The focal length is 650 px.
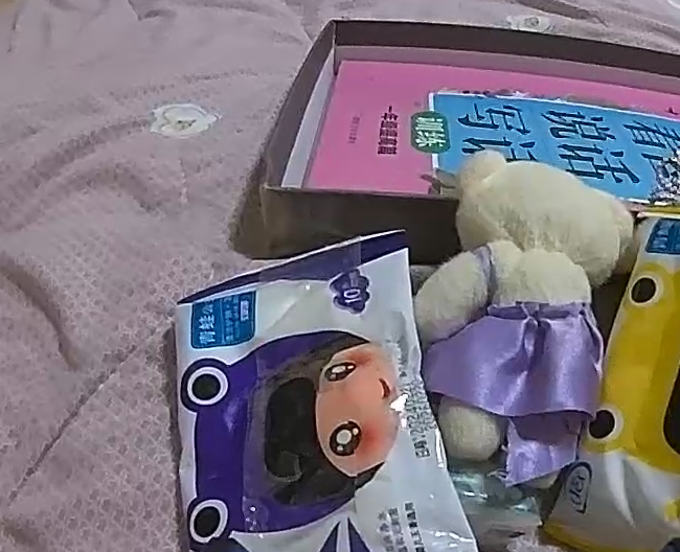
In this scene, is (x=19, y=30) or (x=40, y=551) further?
(x=19, y=30)

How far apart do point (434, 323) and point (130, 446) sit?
3.98 inches

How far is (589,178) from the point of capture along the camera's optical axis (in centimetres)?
30.0

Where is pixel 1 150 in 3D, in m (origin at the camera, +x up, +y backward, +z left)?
(0.076, -0.322, 0.192)

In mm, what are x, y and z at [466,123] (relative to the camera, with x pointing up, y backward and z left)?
(86, -347, -67)

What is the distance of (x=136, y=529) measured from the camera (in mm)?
168

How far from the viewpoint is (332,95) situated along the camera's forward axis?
37.1cm

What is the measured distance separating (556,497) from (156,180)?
0.761 feet

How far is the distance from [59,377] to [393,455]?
0.418 ft

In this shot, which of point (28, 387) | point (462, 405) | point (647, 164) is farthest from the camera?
point (647, 164)

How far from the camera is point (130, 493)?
0.579 feet

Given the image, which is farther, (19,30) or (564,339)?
(19,30)

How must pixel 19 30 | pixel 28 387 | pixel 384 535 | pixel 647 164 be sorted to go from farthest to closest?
pixel 19 30, pixel 647 164, pixel 28 387, pixel 384 535

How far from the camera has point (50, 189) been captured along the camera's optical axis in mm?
300

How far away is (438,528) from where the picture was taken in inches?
5.43

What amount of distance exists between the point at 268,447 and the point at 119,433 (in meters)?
0.059

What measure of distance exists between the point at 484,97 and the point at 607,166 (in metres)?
0.099

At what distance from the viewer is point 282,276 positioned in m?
0.205

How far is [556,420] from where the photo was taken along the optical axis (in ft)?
0.534

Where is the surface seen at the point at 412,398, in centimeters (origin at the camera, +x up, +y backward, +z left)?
(-3.1, -16.0, -1.8)

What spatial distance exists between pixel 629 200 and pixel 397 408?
0.628ft

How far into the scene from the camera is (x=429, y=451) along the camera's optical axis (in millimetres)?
149

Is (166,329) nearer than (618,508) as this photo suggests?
No
